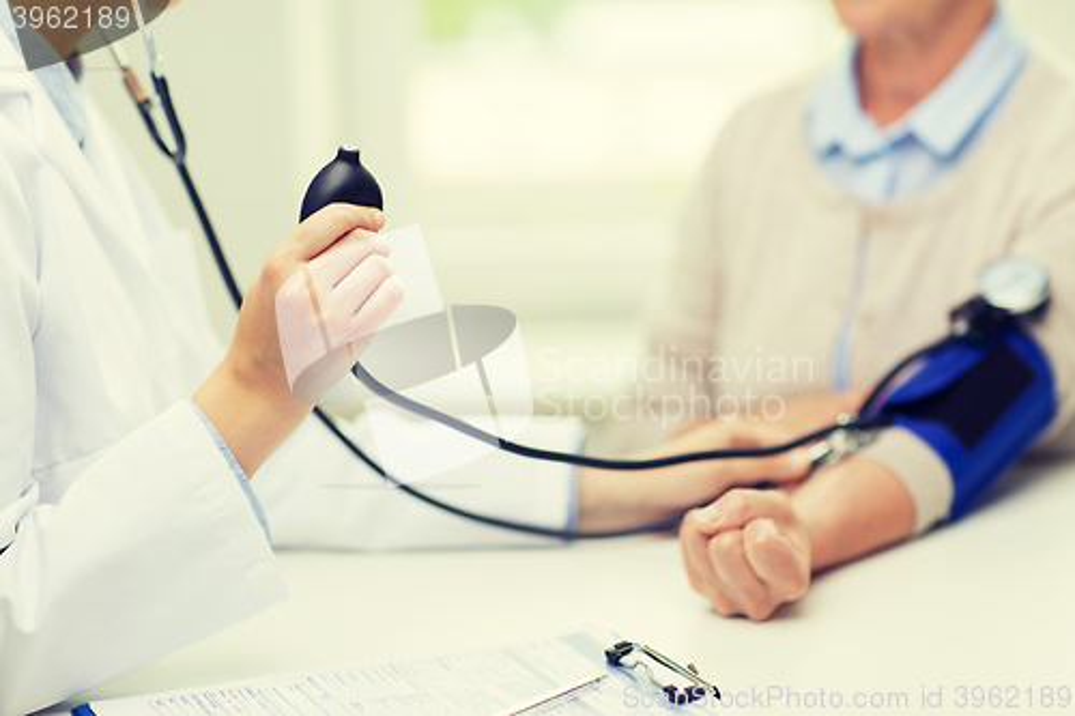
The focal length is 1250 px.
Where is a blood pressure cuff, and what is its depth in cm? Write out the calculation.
Location: (977, 409)
Edges: (938, 454), (1035, 342)
Apparent size = sqrt((1035 - 938)^2 + (454 - 342)^2) = 148 px
Actual size: about 10.7 cm
Depth = focal length * actual size / apparent size = 1250 * 10.7 / 148 = 90.4 cm
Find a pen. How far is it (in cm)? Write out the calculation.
Location: (555, 697)
Edges: (497, 714), (607, 676)
Apparent size = sqrt((607 - 497)^2 + (714 - 676)^2) = 116 px
Actual size: about 5.6 cm
Depth = focal length * actual size / apparent size = 1250 * 5.6 / 116 = 60.3 cm
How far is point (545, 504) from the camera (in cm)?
85.6
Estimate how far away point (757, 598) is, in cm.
71.3
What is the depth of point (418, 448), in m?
0.69
